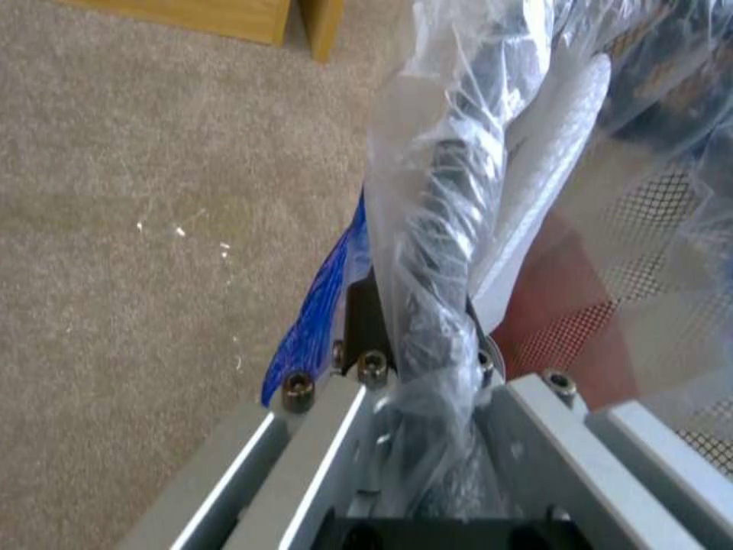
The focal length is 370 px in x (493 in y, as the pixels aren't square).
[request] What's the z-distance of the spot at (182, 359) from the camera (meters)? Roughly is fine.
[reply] 0.38
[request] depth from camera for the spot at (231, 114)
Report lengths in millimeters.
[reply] 527
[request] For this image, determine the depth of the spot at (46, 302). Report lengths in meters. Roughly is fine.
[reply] 0.35
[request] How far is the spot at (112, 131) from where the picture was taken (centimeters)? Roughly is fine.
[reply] 44
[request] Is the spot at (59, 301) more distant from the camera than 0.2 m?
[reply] yep
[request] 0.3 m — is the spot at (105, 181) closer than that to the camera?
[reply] nope
